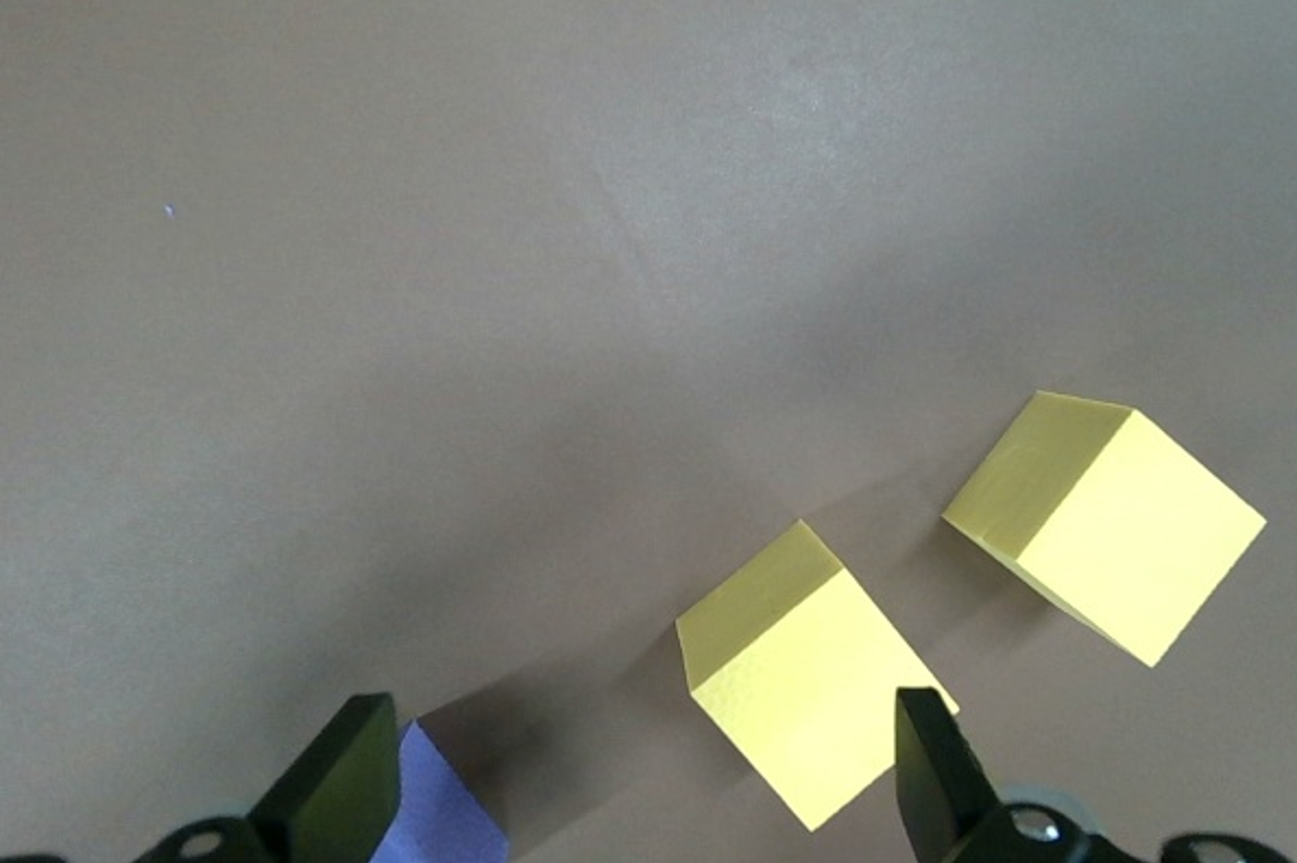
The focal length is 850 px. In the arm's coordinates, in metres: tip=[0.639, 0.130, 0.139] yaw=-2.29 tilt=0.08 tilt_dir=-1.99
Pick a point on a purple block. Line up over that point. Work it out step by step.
Purple block: at (439, 861)
Going straight down, the gripper lands at: (637, 527)
Offset right in the image ≈ -0.065 m
Offset up in the image ≈ -0.096 m
Image right, in the arm's axes = (cos(yaw), sin(yaw)) = (cos(-2.29), sin(-2.29)) = (-0.659, -0.752)
Image up, in the arm's axes = (-sin(yaw), cos(yaw)) = (0.752, -0.659)
Move = offset right × image right + offset up × image up = -0.065 × (-0.659, -0.752) + (-0.096) × (0.752, -0.659) = (-0.029, 0.112) m
New position = tip + move = (0.639, 0.130) + (-0.029, 0.112) = (0.610, 0.242) m
Distance to move = √((-0.029)² + 0.112²) = 0.116 m
Lined up already (within 0.02 m)? 0.116 ≥ 0.02, so no
